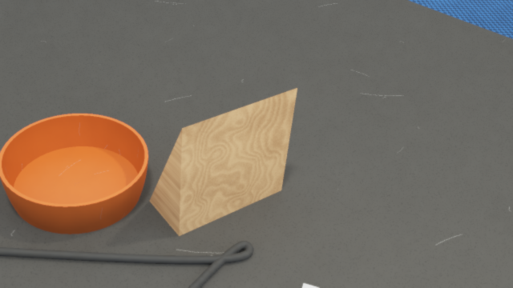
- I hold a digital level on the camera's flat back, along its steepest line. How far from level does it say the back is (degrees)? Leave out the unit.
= 52
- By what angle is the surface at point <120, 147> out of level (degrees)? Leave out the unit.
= 78
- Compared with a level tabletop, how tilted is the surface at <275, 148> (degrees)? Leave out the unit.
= 90
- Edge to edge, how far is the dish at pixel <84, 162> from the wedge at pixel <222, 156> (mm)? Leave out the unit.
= 8
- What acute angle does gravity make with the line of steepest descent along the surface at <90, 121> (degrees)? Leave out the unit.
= 4
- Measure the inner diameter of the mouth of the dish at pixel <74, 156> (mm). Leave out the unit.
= 106
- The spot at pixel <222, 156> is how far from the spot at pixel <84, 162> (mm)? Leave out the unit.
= 137
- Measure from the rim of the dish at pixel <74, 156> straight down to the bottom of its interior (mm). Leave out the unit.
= 29
